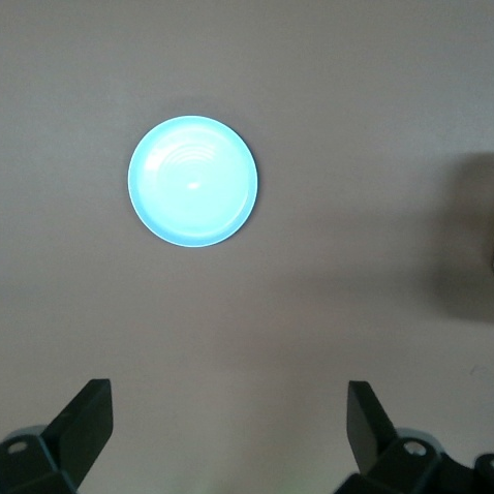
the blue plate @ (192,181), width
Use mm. 185 mm
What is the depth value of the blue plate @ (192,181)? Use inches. 23.1 in
